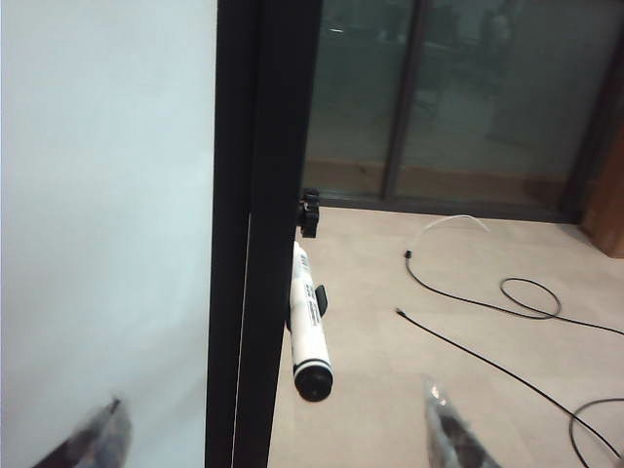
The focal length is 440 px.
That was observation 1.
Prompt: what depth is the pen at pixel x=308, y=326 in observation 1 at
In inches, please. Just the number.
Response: 7.8

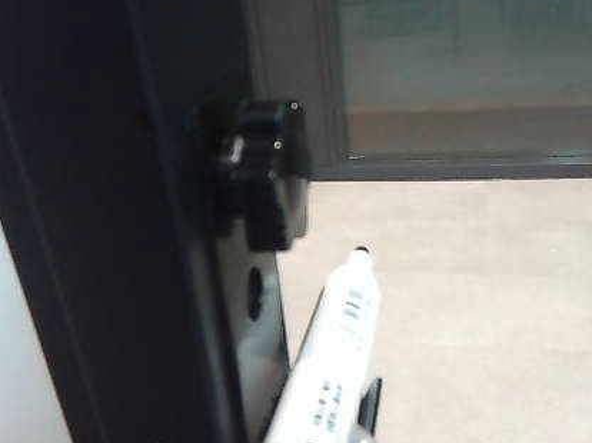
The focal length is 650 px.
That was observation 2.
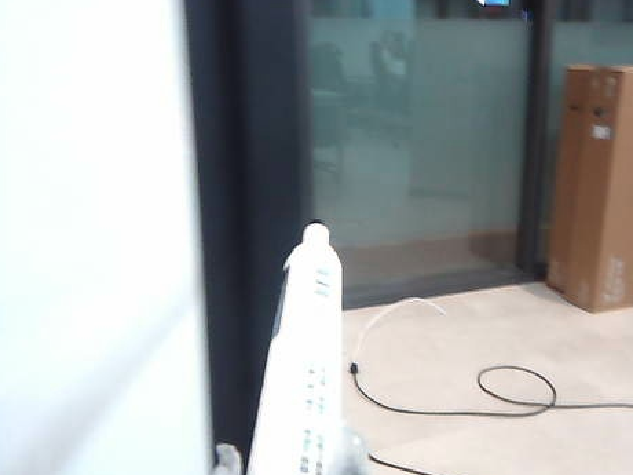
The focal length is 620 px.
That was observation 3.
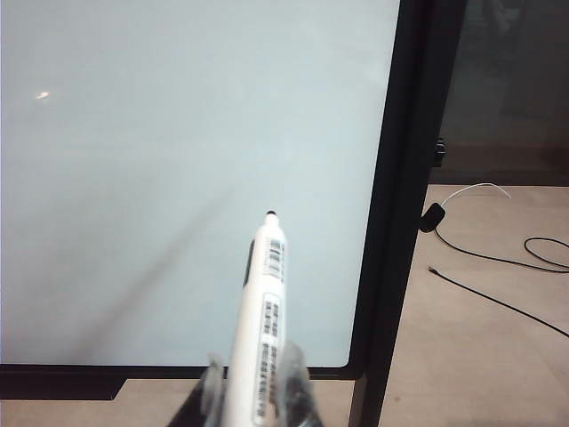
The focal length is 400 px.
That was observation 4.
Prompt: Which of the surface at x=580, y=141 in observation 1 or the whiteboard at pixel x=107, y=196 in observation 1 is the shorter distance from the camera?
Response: whiteboard at pixel x=107, y=196 in observation 1

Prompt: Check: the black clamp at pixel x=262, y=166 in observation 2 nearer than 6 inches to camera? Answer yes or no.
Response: yes

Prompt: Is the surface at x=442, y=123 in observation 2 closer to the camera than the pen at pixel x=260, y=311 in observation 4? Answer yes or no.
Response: no

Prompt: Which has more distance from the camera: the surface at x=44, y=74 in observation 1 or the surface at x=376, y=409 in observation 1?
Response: surface at x=376, y=409 in observation 1

